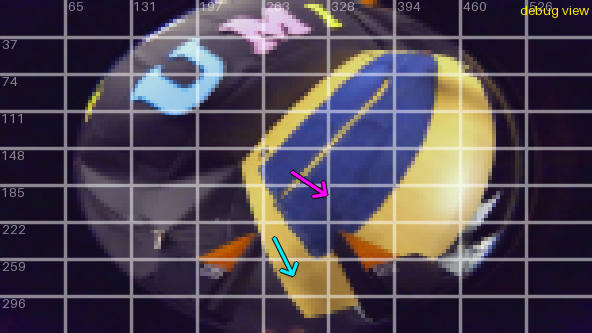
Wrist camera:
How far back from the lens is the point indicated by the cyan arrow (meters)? ~0.224 m
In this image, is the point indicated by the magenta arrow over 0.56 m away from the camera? no
